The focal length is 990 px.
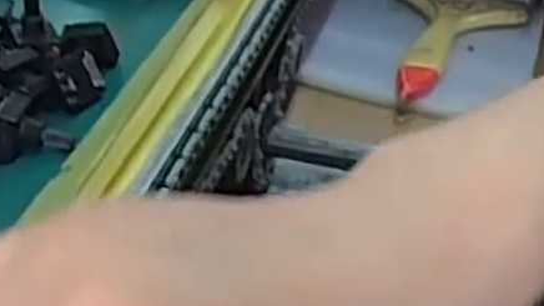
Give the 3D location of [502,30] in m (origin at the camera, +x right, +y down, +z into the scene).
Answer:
(0.157, -0.084, 0.682)

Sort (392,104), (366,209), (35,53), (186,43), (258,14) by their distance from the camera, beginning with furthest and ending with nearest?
(392,104) > (258,14) > (186,43) > (35,53) > (366,209)

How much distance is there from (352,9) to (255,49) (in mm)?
268

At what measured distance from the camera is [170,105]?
1.250 feet

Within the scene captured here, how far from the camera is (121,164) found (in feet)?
1.10

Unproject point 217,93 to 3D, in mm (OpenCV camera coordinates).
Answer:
(-22, -25, 406)

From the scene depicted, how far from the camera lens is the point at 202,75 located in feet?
1.33

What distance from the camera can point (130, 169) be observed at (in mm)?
339

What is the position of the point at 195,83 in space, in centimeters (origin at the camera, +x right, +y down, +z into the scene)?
(-3.1, -2.8, 40.0)

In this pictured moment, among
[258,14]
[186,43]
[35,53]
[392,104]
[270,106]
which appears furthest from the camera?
[392,104]

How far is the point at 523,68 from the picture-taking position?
0.66 metres

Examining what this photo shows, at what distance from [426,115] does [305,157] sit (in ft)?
0.40

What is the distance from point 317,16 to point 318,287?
53.1 cm

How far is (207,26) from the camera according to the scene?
42.5 centimetres

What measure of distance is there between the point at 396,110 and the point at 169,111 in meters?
0.25

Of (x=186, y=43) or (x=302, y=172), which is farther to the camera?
(x=302, y=172)

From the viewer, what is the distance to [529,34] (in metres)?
0.69

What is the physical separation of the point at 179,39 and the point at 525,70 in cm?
32.4

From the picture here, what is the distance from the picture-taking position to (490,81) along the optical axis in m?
0.63

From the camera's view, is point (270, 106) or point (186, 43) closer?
point (186, 43)

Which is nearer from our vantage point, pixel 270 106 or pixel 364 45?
pixel 270 106

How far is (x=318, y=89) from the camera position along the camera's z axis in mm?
616

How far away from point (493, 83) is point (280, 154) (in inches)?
7.21
